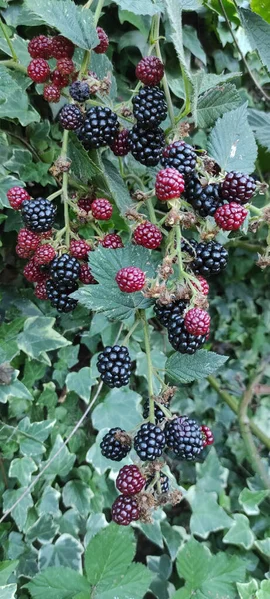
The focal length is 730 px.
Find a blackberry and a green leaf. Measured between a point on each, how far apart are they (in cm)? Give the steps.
Blackberry: pixel (114, 366), depth: about 35.7 cm
Green leaf: pixel (233, 142), depth: about 37.8 cm
Difference across the image: about 13.0 cm
Depth difference = 37.8 - 35.7 = 2.1 cm
Distance = sqrt(difference across the image^2 + depth difference^2) = sqrt(13.0^2 + 2.1^2) = 13.2 cm
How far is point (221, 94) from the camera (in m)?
0.387
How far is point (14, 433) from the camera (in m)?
0.503
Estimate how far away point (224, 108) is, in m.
0.388
